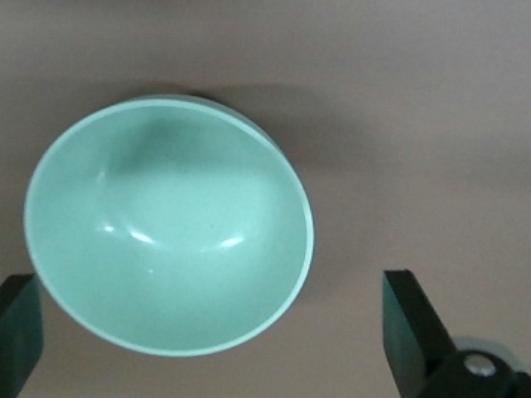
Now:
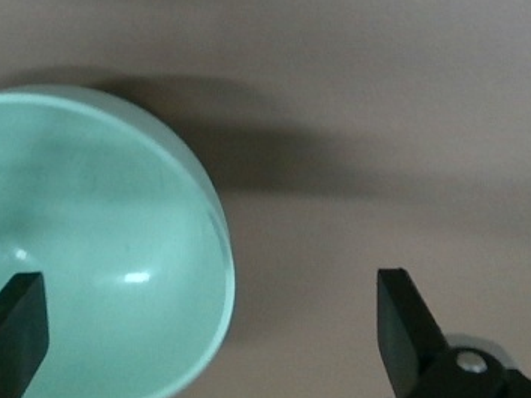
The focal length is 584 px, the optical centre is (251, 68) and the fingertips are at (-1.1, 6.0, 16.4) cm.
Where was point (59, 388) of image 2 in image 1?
[178, 330]
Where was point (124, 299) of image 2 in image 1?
[225, 259]
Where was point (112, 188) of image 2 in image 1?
[211, 171]
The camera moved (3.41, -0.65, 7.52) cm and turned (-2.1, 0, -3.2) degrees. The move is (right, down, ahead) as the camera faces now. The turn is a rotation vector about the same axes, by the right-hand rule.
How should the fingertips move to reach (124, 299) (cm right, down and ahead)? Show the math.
Same point in image 1: (225, 259)
Lens distortion: small
With the camera's turn undone = (225, 259) rotated by (2.1, 0, 3.2) degrees = (215, 234)
Shift in x = 215 - 124 = 91 px
Pixels from centre = 215 - 251 = -36 px
Depth = (focal length * move right - pixels from centre * move ahead) / shift = (584 * 3.41 - (-36) * 7.52) / 91 = (1991.44 - (-270.72)) / 91 = 2262.16 / 91 = 24.9 cm
Right of the camera = (x - centre x) * depth / focal length = (124 - 251) * 24.9 / 584 = -5.4 cm
Down from the camera = (y - centre y) * depth / focal length = (299 - 68) * 24.9 / 584 = 9.8 cm
From the fingertips = (right, down, depth) - fingertips = (-5.4, 9.8, 24.9) - (-1.1, 6.0, 16.4) = (-4.3, 3.8, 8.5) cm
Between the fingers? no
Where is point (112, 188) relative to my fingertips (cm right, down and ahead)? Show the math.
Same point in image 1: (211, 171)
Lens distortion: small
With the camera's turn undone = (211, 171) rotated by (2.1, 0, 3.2) degrees = (206, 147)
Shift in x = 206 - 112 = 94 px
Pixels from centre = 206 - 251 = -45 px
Depth = (focal length * move right - pixels from centre * move ahead) / shift = (584 * 3.41 - (-45) * 7.52) / 94 = (1991.44 - (-338.4)) / 94 = 2329.84 / 94 = 24.8 cm
Right of the camera = (x - centre x) * depth / focal length = (112 - 251) * 24.8 / 584 = -5.9 cm
Down from the camera = (y - centre y) * depth / focal length = (188 - 68) * 24.8 / 584 = 5.1 cm
From the fingertips = (right, down, depth) - fingertips = (-5.9, 5.1, 24.8) - (-1.1, 6.0, 16.4) = (-4.8, -0.9, 8.4) cm
Between the fingers? no
